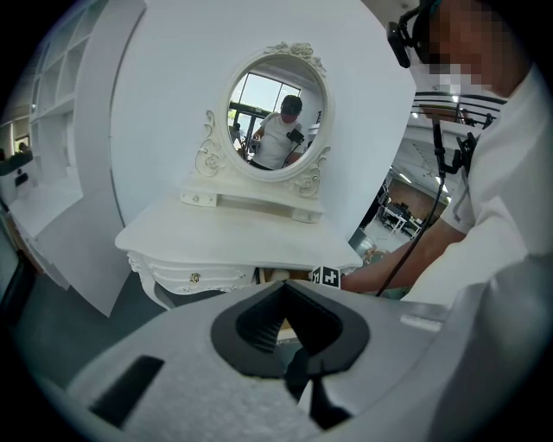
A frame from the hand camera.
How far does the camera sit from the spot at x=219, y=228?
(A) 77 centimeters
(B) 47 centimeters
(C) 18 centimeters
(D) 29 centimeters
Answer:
B
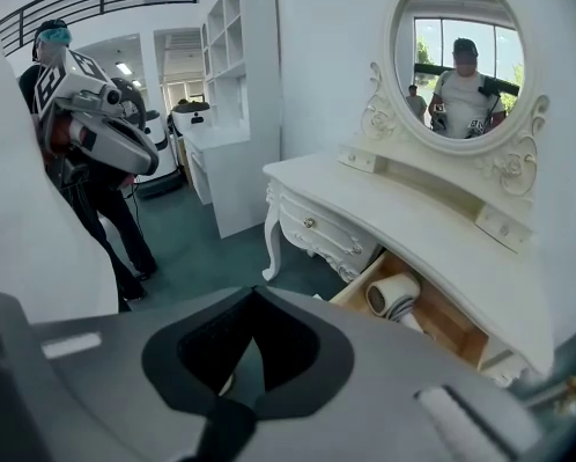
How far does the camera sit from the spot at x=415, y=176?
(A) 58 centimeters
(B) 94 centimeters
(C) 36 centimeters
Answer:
A
